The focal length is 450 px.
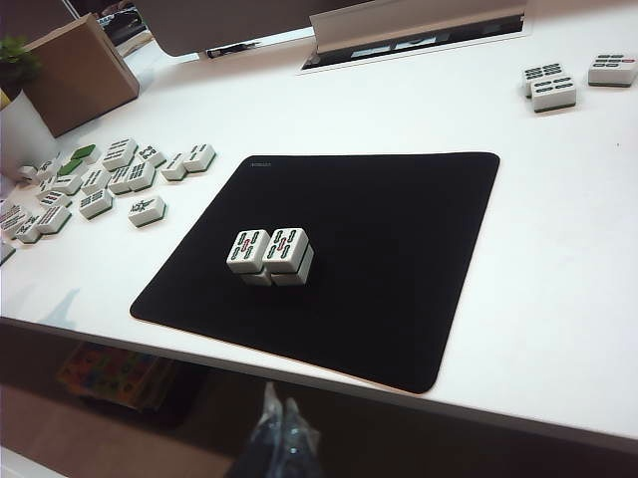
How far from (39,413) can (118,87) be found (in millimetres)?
1181

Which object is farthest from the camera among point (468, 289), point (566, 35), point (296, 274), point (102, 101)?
point (102, 101)

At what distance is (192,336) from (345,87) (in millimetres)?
470

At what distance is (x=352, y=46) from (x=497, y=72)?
32.1 centimetres

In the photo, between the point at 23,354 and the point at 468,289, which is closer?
the point at 468,289

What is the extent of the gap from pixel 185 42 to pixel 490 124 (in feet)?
2.587

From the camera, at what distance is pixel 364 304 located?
424 mm

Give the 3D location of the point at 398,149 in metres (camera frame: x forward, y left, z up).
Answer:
(0.572, -0.093, 0.111)

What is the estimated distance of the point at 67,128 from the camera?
1.052 m

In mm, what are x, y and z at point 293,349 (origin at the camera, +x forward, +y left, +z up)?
(418, 29, -103)

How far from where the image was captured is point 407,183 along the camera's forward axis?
1.703 ft

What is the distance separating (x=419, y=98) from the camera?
25.17 inches

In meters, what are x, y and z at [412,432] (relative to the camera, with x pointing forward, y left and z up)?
(1.121, -0.215, -0.481)

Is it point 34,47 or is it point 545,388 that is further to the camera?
point 34,47

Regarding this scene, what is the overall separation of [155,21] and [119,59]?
4.65 inches

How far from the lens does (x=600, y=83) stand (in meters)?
0.518

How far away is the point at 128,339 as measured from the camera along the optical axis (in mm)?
506

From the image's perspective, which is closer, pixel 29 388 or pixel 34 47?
pixel 34 47

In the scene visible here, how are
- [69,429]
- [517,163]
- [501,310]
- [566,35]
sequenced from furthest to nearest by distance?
1. [69,429]
2. [566,35]
3. [517,163]
4. [501,310]

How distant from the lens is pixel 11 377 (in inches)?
67.66

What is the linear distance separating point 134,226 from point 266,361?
35.6 centimetres

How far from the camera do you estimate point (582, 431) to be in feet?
0.976

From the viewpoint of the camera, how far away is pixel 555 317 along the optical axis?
0.354 meters
